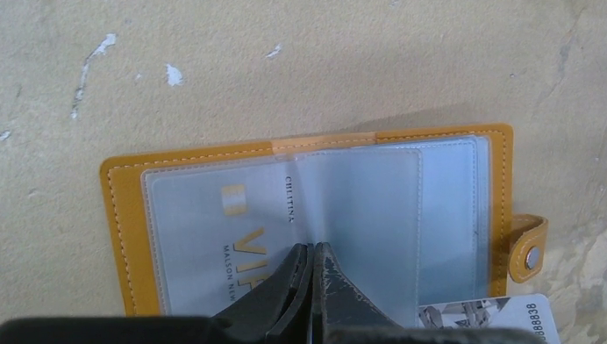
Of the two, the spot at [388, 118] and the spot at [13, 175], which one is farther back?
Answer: spot at [388, 118]
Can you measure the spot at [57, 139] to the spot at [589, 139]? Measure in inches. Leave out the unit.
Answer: 9.8
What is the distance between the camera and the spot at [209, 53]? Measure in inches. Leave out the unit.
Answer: 5.4
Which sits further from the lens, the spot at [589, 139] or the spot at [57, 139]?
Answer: spot at [589, 139]
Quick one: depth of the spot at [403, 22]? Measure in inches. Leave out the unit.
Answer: 6.2
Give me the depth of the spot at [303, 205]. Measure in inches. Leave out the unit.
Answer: 5.8
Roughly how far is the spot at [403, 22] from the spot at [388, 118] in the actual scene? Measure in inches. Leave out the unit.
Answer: 1.6
